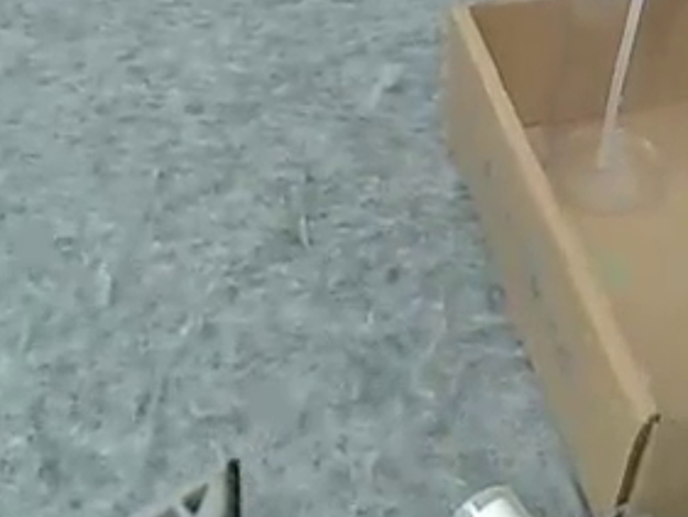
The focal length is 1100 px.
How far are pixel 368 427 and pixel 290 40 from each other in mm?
173

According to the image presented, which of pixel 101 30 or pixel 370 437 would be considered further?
pixel 101 30

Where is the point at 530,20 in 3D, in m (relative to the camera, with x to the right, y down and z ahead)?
(0.057, -0.073, 0.343)

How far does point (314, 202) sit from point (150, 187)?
5.2 cm

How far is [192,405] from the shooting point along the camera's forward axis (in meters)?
0.286

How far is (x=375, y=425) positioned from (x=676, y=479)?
7.6cm

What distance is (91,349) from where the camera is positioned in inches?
11.83

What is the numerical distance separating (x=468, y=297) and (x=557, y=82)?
0.083 m

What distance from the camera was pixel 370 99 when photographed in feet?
1.230

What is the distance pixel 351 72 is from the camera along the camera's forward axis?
1.262 ft

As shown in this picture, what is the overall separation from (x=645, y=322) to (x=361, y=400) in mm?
87

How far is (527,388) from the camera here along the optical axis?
28.4 centimetres

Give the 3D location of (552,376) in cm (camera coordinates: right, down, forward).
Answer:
(5.2, 2.9, 27.4)

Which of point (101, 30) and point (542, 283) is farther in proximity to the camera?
point (101, 30)

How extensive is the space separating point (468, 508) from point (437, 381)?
48mm

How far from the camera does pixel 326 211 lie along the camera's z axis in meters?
0.336

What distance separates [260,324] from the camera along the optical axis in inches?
11.98

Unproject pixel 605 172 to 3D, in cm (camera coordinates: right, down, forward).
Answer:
(7.9, -2.6, 33.4)

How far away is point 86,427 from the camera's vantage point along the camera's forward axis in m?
0.282

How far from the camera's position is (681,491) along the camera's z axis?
0.243m
